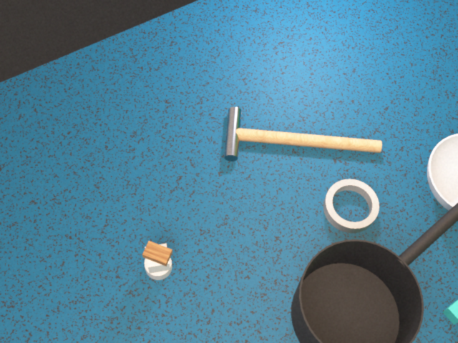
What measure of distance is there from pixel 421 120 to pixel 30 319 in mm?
852

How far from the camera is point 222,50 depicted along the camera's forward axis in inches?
51.70

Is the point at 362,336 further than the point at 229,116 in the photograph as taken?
No

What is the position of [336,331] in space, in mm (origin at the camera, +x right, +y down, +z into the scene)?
(187, 279, 1051)

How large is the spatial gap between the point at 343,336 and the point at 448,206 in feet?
1.00

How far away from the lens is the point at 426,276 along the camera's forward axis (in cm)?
110.7

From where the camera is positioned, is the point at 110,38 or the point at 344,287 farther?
the point at 110,38

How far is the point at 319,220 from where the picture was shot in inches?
45.15

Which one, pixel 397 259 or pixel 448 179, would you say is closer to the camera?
pixel 397 259

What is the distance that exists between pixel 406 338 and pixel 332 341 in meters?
0.13

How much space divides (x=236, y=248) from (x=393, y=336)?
31.4cm

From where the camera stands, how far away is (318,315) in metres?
1.06

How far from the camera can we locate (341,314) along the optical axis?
106.5cm

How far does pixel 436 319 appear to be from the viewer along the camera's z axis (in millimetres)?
1074

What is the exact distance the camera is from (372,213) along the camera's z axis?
1132 millimetres

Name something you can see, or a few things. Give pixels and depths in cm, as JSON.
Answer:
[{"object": "hammer", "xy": [288, 138], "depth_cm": 119.5}]

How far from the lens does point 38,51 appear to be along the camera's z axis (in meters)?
2.40

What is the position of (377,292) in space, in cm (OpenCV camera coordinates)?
(26.6, 21.7, 108.6)
